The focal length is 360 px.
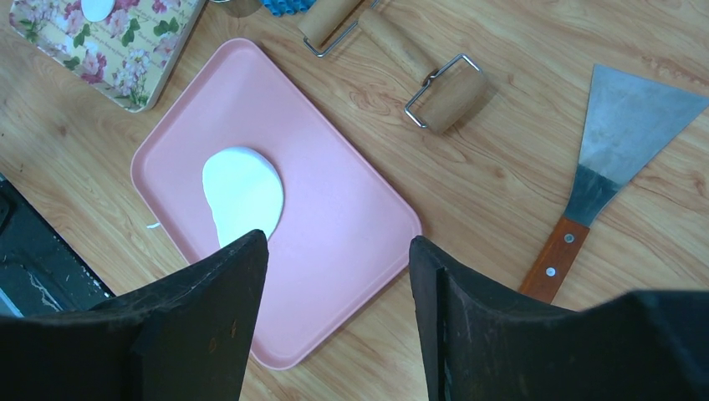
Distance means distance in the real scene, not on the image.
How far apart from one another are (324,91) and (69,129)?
0.370 meters

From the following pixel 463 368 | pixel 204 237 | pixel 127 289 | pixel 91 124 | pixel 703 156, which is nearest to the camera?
pixel 463 368

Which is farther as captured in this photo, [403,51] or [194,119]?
[194,119]

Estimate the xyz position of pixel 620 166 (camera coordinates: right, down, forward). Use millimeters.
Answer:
(215, -25, 283)

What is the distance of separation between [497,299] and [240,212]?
1.117ft

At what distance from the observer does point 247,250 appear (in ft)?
0.418

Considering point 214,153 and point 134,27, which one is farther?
point 134,27

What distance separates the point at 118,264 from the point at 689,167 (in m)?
0.584

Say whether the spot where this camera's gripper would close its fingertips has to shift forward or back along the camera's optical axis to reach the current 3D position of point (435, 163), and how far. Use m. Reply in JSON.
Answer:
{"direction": "forward", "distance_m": 0.181}

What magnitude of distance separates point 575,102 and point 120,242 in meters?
0.514

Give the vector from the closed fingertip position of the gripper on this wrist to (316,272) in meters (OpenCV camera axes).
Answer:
(-0.029, 0.057, 0.210)

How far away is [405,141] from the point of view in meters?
0.339

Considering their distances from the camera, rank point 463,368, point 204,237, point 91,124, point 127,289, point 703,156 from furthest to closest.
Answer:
point 91,124
point 127,289
point 204,237
point 703,156
point 463,368

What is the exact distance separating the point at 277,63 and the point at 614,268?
366 mm

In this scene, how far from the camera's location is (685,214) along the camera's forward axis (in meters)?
0.271

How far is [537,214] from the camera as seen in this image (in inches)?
11.90

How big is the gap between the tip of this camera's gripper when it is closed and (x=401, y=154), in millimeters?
207

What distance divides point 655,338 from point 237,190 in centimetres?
37.8

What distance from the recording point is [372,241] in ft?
1.127

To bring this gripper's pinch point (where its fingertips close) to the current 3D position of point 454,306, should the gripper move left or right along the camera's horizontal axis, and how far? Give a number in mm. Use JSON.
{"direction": "right", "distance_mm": 30}

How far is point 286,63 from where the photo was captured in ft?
1.253

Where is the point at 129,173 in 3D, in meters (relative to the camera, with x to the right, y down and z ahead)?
(-0.276, -0.031, 0.443)

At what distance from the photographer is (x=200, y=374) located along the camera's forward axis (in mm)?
86

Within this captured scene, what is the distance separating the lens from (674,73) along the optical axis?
277mm

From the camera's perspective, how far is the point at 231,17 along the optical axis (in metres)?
0.406

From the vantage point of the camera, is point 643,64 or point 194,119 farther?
point 194,119

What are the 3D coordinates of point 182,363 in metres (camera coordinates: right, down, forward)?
(-0.037, 0.036, 0.078)
